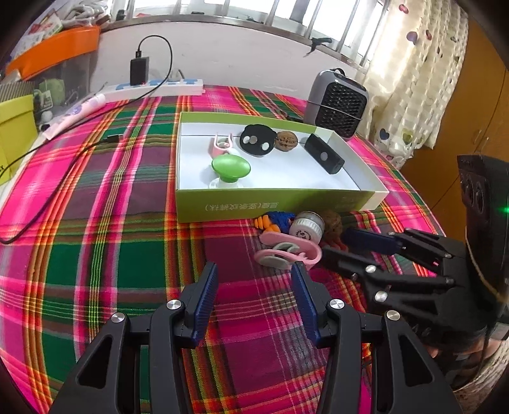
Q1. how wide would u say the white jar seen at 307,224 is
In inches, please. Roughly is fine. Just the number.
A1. 1

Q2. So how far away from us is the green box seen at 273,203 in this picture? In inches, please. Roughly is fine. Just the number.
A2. 6

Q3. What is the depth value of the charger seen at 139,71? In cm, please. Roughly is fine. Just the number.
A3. 28

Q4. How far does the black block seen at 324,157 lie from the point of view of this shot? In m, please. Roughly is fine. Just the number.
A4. 0.25

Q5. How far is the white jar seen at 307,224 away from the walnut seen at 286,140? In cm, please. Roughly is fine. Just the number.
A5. 14

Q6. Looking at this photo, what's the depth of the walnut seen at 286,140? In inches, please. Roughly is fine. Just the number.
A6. 10

